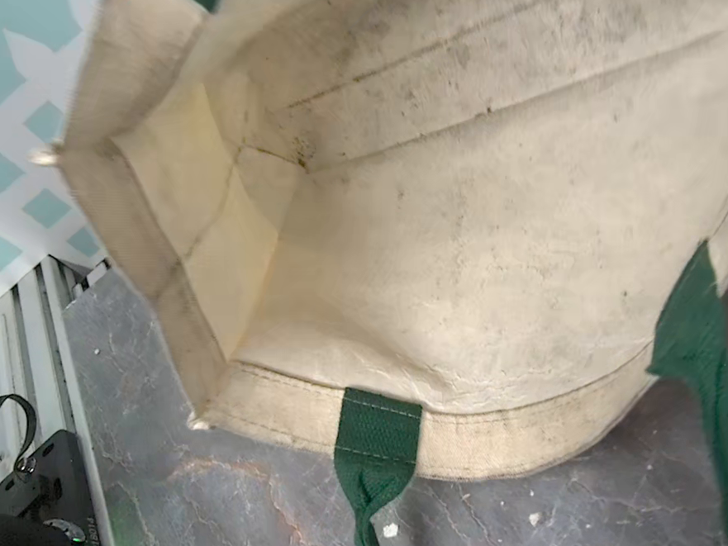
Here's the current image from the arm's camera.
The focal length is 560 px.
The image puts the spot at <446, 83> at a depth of 27.2 cm.
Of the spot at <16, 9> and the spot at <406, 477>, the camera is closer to the spot at <406, 477>.
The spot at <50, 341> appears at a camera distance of 49.6 cm.
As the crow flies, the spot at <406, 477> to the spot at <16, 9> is 46.0 cm.
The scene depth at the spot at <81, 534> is 35.5 cm.
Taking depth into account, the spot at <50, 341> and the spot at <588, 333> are 45.6 cm apart.
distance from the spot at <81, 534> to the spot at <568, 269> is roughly 33.4 cm
